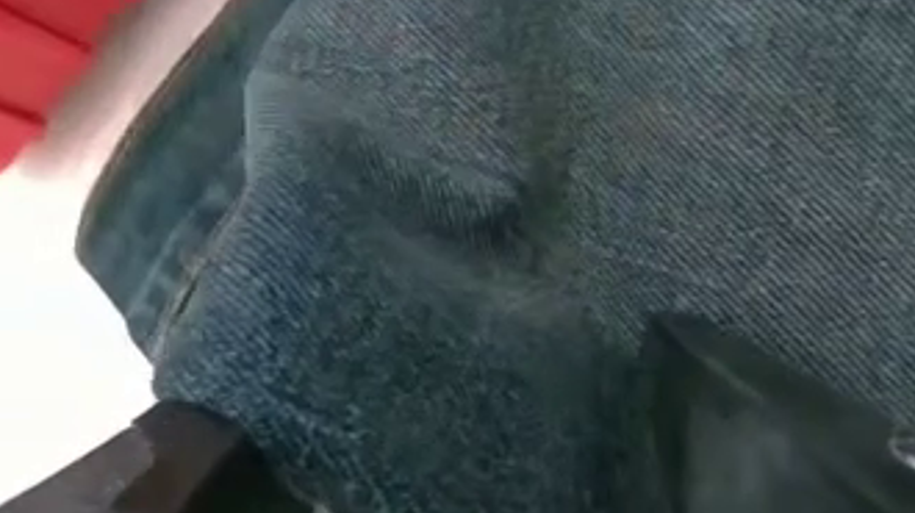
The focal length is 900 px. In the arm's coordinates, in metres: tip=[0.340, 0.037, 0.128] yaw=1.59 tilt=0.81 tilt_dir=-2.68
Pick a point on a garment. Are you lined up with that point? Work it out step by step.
Garment: at (769, 48)
Going straight down, the gripper lands at: (482, 356)
Offset right in the image ≈ 0.038 m
Offset up in the image ≈ 0.045 m
Image right, in the arm's axes = (cos(yaw), sin(yaw)) = (cos(1.59), sin(1.59)) = (-0.019, 1.000)
Image up, in the arm's axes = (-sin(yaw), cos(yaw)) = (-1.000, -0.019)
Move = offset right × image right + offset up × image up = 0.038 × (-0.019, 1.000) + 0.045 × (-1.000, -0.019) = (-0.046, 0.037) m
Goal = tip + move = (0.340, 0.037) + (-0.046, 0.037) = (0.294, 0.074) m
Length of the move = √((-0.046)² + 0.037²) = 0.059 m
Lined up (within 0.02 m)? 0.059 ≥ 0.02, so no
